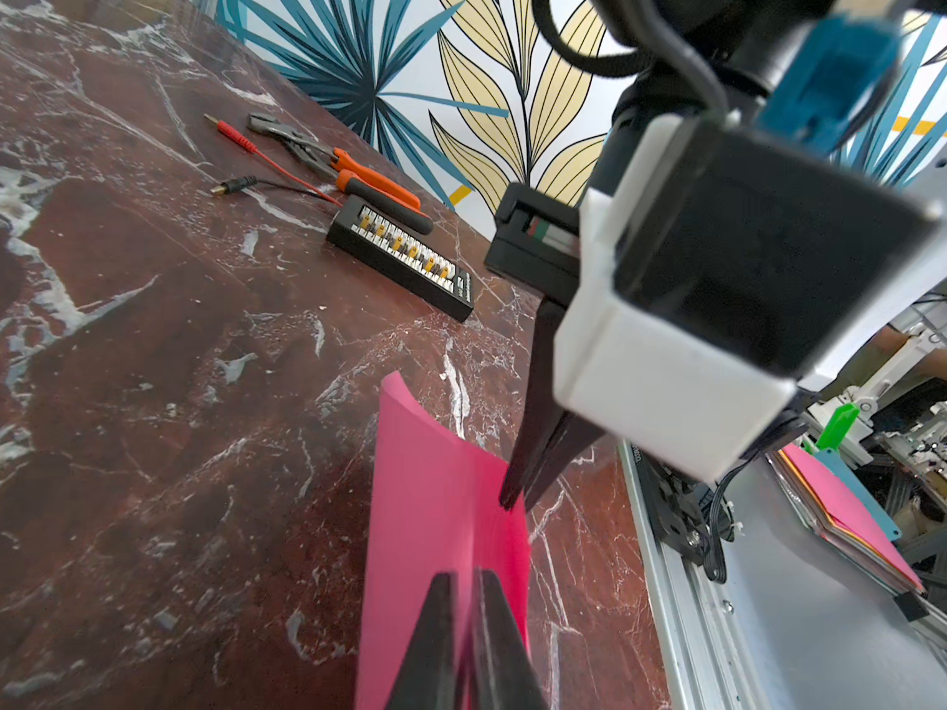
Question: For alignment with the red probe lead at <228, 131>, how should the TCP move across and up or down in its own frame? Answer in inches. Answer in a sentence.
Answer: Getting the TCP in line with the red probe lead at <228, 131> takes 8.2 inches to the left and 3.2 inches up.

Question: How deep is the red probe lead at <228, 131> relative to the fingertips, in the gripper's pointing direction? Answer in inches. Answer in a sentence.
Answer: Along the tool axis, the red probe lead at <228, 131> sits beyond the tool tip by 13.9 inches.

